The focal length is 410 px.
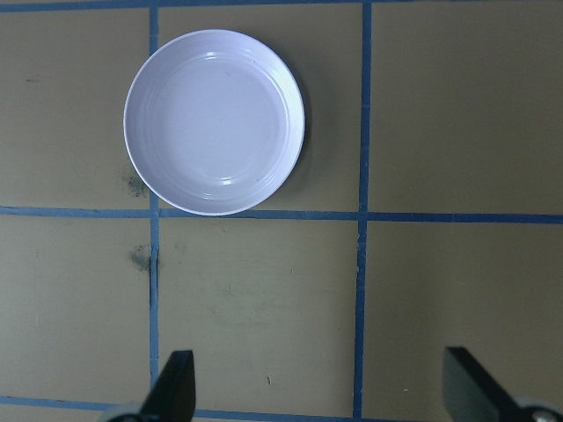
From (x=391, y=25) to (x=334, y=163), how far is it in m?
0.16

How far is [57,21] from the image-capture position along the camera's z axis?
474mm

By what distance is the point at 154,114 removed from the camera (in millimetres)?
460

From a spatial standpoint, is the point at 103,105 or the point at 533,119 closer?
the point at 533,119

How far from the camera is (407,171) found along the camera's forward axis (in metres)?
0.45

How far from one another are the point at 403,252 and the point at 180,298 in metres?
0.26

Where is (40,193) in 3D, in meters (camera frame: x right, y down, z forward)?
(-0.294, -0.018, 0.486)

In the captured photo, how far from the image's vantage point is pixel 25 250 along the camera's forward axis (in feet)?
1.61

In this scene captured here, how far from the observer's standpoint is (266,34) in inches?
17.93

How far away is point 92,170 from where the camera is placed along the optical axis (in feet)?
1.57

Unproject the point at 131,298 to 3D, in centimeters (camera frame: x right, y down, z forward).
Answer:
(-18.4, 10.7, 48.3)

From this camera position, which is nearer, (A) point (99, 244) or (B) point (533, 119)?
(B) point (533, 119)

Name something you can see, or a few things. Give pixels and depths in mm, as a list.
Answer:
- lavender plate (215, 121): 462 mm

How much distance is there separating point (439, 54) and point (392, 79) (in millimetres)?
56

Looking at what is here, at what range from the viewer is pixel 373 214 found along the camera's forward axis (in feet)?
1.49

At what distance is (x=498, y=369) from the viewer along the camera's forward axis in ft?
1.48

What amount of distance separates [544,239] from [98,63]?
54.1 cm

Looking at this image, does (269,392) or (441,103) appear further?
(269,392)
